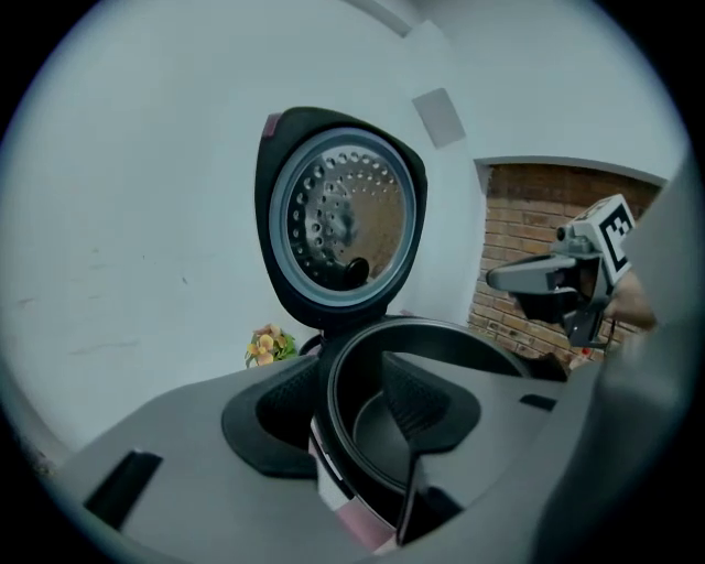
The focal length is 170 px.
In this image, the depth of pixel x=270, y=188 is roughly 5 inches.
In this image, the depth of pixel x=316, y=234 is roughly 7 inches.
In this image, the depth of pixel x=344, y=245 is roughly 8 inches.
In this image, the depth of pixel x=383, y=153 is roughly 7 inches.
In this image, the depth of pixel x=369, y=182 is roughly 8 inches.
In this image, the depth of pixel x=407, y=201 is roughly 10 inches.
